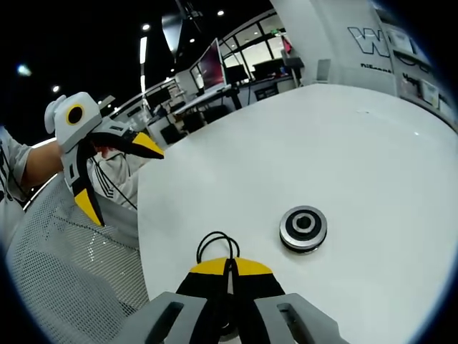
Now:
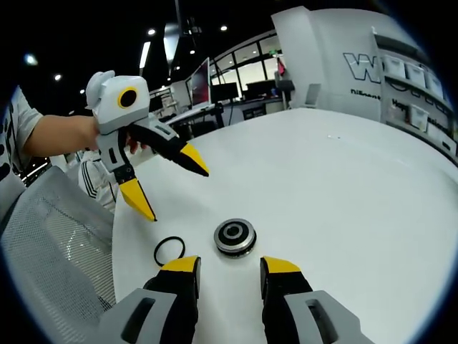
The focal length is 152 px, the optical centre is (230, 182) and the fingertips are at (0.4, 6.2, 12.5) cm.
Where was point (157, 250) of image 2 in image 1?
[201, 246]
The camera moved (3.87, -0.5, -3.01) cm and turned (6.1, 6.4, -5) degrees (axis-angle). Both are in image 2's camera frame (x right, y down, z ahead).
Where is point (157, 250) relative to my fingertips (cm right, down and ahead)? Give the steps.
Same point in image 1: (201, 246)
Lens distortion: too large to triangulate
Estimated depth ≈ 16.4 cm
Right of the camera ≈ -9.3 cm
Down from the camera ≈ 8.7 cm
From the fingertips = (right, down, depth) - fingertips = (-9.3, 8.7, 16.4) - (0.4, 6.2, 12.5) = (-9.7, 2.5, 3.9) cm
Between the fingers? no
